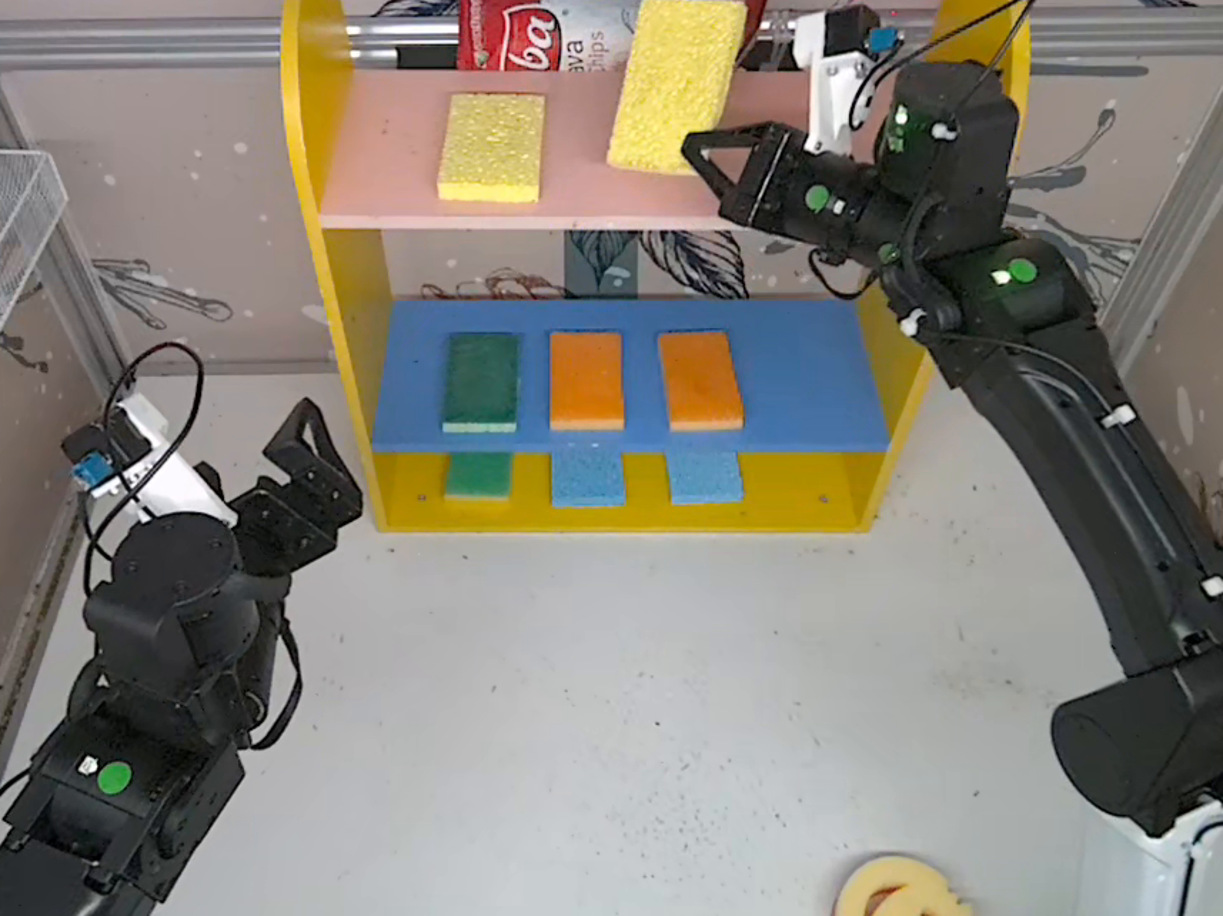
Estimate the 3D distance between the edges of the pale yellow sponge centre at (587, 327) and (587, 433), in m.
0.123
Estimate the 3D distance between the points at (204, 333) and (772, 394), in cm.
67.1
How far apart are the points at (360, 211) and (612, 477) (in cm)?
43.2
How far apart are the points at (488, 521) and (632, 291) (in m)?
0.336
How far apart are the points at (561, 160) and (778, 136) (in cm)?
22.2
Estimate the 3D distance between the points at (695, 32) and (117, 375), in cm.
84.8
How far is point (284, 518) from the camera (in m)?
0.592
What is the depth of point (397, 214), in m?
0.772
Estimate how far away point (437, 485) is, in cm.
110.9
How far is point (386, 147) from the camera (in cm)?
83.3
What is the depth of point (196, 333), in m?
1.222
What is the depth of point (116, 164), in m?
1.072
